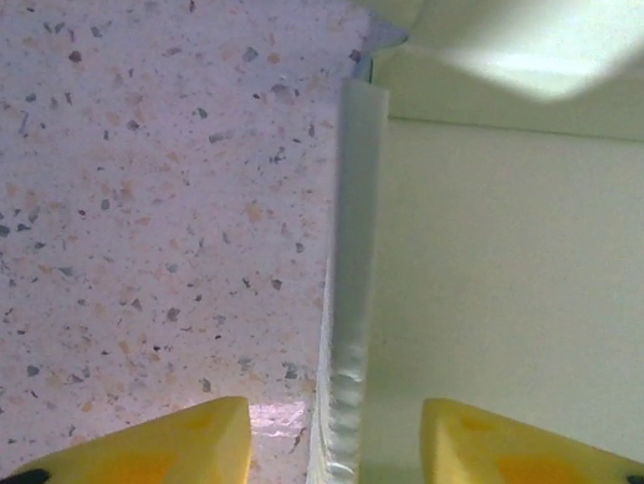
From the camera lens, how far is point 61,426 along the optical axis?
4.43 inches

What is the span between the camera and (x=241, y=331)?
0.361ft

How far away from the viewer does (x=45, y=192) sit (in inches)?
4.08

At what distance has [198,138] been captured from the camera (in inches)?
4.04

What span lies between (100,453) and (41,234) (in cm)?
5.6

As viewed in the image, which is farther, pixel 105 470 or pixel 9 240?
pixel 9 240

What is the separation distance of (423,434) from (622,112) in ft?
0.260

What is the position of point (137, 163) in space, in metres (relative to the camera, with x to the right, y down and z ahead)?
(-0.039, -0.017, 0.103)

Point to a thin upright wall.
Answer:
(353, 194)

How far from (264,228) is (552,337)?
0.236ft

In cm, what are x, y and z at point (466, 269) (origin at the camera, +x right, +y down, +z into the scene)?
(3.3, 0.6, 10.9)

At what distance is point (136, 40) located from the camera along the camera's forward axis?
0.325 ft

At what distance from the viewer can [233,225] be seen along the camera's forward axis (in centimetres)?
10.6

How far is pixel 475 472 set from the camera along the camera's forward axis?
6.3 centimetres

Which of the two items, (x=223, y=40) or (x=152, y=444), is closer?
(x=152, y=444)

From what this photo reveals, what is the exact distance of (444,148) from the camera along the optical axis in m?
0.104
